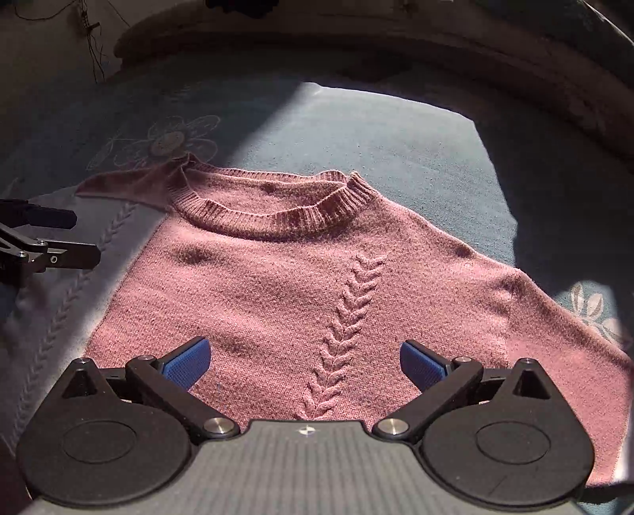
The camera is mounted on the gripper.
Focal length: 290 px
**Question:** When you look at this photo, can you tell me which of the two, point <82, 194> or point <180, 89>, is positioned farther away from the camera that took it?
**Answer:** point <180, 89>

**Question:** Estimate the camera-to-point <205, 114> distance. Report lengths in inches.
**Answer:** 14.8

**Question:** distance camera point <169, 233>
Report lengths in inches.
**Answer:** 9.5

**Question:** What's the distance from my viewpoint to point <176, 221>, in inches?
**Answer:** 10.0

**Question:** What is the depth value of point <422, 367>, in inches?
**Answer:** 4.2

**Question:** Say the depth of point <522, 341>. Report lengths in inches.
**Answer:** 6.9

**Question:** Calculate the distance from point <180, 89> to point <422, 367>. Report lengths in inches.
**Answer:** 23.5

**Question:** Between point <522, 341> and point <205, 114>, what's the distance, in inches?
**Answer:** 18.6

